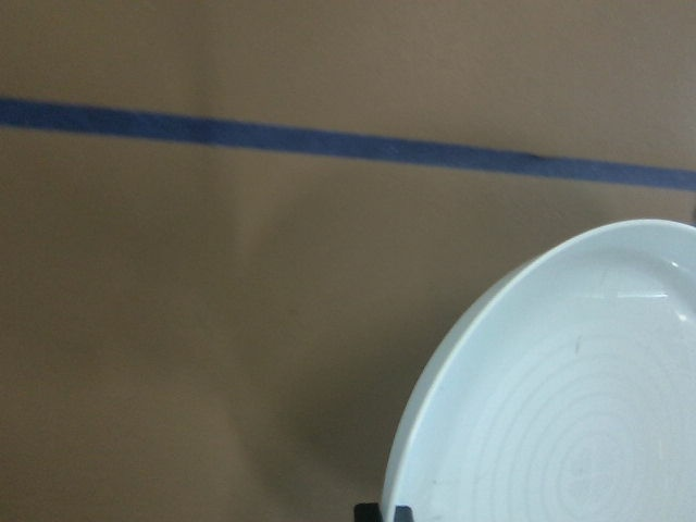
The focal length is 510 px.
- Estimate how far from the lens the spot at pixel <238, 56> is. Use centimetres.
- about 17.7 cm
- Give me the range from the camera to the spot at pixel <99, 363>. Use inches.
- about 6.9 in
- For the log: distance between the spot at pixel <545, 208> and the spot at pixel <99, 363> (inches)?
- about 7.4 in
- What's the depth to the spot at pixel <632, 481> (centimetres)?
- about 19.8 cm
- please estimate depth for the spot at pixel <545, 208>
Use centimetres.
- about 22.1 cm
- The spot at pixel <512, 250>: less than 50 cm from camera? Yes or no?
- yes
